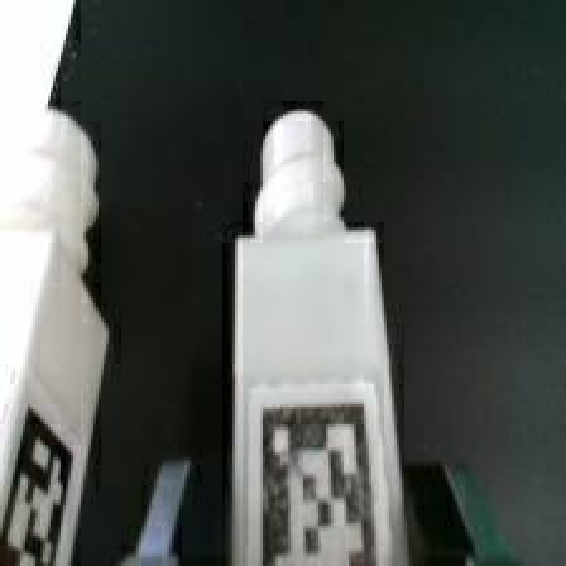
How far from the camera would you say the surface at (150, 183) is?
12.8 cm
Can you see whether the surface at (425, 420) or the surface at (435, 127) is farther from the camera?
the surface at (435, 127)
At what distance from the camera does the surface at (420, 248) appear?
11.9 cm
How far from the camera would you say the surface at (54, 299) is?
8.7 cm
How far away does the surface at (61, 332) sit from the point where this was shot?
9.0 cm
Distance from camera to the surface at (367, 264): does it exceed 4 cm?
yes
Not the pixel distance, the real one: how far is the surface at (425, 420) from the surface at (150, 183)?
9.1 cm
